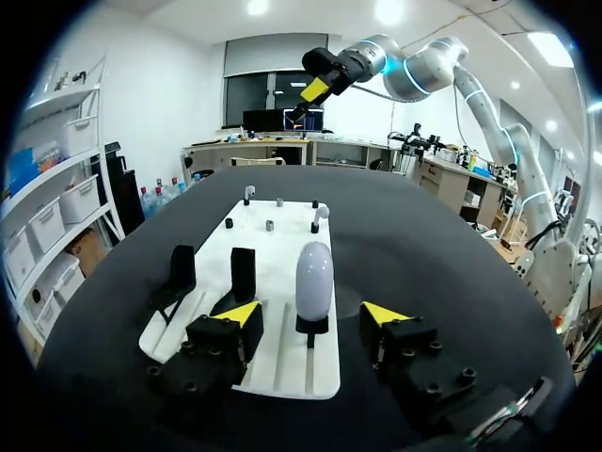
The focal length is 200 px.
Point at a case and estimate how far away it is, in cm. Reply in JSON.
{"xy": [314, 279], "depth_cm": 11.6}
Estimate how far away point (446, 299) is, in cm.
16.4
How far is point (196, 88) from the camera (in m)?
2.00
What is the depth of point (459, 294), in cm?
16.8
